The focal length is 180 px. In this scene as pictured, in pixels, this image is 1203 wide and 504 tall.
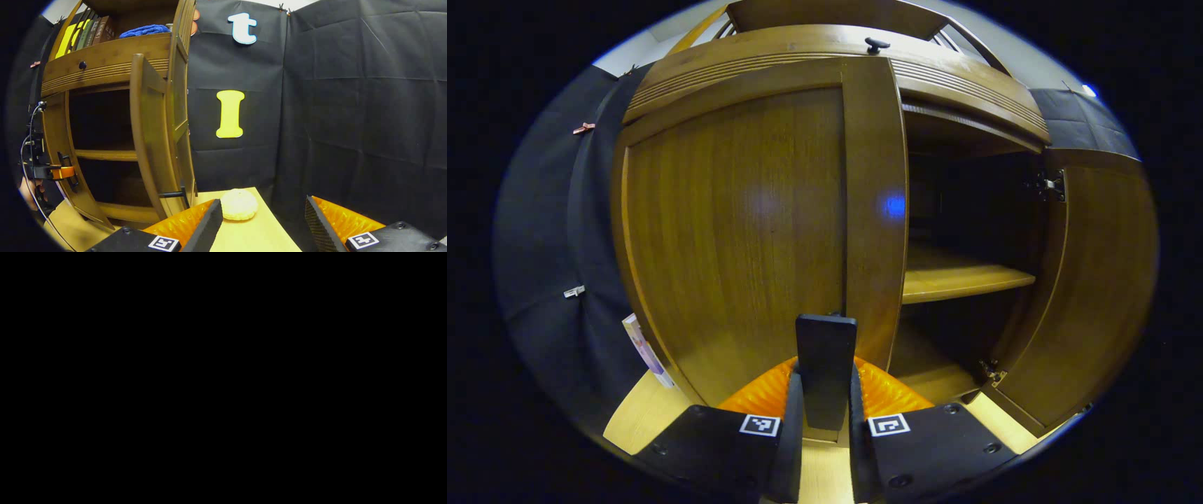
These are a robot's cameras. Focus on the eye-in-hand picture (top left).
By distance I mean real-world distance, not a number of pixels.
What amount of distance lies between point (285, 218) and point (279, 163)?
1.756 ft

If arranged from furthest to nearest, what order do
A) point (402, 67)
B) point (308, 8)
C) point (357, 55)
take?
1. point (308, 8)
2. point (357, 55)
3. point (402, 67)

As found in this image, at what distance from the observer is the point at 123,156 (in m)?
0.458

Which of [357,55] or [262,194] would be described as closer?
[357,55]

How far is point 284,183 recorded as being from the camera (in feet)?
3.806

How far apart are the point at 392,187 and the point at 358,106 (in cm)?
45.5

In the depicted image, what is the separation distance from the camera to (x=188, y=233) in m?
0.091

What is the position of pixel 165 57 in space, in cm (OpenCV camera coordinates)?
(-15.8, -19.5, 40.3)

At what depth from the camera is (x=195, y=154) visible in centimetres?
107.2

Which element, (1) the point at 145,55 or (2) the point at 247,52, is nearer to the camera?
(1) the point at 145,55

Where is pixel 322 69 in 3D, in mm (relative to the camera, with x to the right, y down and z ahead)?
(537, -365, 800)

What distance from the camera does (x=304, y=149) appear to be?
965 mm

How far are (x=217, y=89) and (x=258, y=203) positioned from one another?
772 mm

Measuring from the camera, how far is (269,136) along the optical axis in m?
1.185

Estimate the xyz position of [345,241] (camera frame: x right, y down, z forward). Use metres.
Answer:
(0.060, 0.073, 0.056)

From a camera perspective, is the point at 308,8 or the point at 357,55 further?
the point at 308,8

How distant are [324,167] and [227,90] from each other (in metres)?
0.780

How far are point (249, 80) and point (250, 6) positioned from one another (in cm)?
69.1

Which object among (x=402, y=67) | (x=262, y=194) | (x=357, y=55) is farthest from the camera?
(x=262, y=194)

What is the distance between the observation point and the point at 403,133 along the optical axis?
15.42 inches

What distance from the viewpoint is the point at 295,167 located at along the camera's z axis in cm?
105.0

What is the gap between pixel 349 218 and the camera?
0.077 meters

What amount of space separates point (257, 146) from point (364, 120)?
730mm
